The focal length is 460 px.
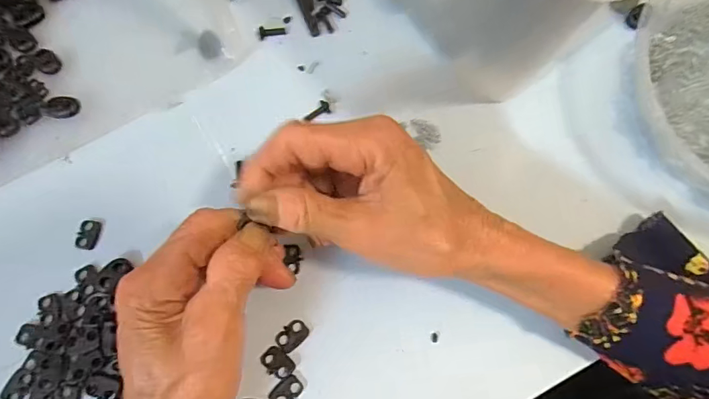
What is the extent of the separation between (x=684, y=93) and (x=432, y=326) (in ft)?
0.727

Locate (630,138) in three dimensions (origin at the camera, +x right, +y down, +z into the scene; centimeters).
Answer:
(17.9, -4.0, 29.7)

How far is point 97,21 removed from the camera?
12.86 inches

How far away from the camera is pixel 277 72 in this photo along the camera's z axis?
0.315 m

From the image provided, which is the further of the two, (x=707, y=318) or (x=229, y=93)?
(x=229, y=93)

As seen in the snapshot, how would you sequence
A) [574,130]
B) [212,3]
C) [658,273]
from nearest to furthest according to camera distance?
[658,273] → [574,130] → [212,3]

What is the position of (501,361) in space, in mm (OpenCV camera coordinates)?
(83, 91, 259)

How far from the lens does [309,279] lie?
27.1 cm

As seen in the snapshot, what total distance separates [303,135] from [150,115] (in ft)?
0.478

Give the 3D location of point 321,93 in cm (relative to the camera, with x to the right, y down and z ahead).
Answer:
(-2.2, -7.2, 31.1)

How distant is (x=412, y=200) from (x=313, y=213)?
0.046 meters

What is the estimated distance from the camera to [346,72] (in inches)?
12.42

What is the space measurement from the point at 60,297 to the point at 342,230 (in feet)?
0.588

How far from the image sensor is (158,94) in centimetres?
30.9

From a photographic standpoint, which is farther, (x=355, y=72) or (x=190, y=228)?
(x=355, y=72)

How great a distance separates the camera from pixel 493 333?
26.3 centimetres

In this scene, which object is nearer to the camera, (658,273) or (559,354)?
(658,273)

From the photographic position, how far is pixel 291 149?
8.50 inches

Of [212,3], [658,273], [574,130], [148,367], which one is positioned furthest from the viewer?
[212,3]

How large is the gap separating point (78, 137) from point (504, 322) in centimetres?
28.8

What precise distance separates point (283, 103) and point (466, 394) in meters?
0.212

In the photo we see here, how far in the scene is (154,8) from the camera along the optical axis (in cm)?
32.8

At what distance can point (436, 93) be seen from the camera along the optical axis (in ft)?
1.008
